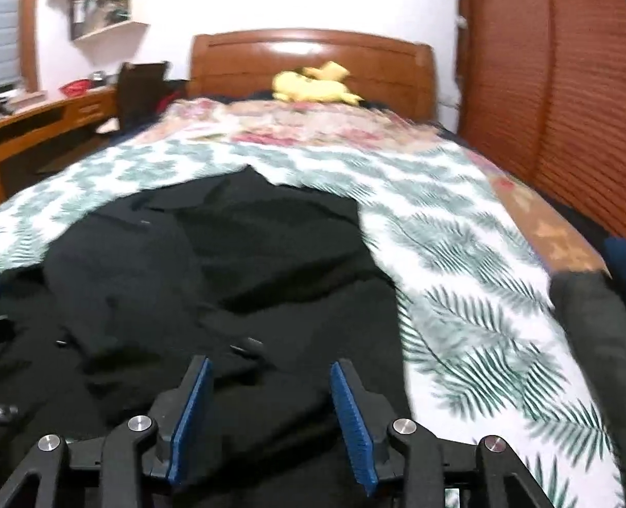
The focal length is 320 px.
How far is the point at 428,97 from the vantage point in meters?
1.639

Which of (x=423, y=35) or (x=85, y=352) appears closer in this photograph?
(x=85, y=352)

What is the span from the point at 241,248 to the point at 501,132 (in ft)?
3.931

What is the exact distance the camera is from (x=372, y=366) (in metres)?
0.226

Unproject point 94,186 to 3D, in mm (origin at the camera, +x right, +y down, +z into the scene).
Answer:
(-471, -162, 570)

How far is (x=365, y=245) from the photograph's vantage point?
13.42 inches

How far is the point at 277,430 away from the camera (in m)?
0.139

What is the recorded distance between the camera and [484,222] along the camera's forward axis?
1.616ft

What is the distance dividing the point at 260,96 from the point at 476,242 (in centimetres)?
146.4

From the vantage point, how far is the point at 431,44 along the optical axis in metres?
1.541

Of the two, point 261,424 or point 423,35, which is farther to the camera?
point 423,35

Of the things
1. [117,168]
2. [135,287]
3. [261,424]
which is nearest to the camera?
[261,424]

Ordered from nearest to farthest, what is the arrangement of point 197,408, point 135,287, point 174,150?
point 197,408, point 135,287, point 174,150

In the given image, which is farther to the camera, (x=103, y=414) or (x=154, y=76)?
(x=154, y=76)

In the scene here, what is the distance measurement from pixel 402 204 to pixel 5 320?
0.558m

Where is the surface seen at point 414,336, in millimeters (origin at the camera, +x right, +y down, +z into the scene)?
(97, 75, 283)

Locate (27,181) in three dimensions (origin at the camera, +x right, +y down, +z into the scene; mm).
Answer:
(-1324, -393, 1023)

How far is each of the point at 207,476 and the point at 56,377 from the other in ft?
0.534

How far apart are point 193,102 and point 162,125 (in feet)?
1.125

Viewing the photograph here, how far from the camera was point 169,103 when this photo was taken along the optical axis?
4.905 ft

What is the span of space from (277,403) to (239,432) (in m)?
0.026

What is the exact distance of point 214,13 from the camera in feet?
4.942

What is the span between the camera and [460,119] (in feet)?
4.682
